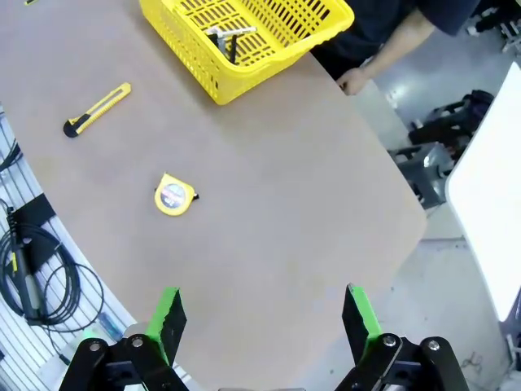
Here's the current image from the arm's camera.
Operator: Say the tape measure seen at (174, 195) is blown rightward. Does it drift toward the middle or the edge of the image?
Robot: The middle.
Operator: Which direction, right or left, would a camera pan that heads away from the tape measure?
Robot: Right.
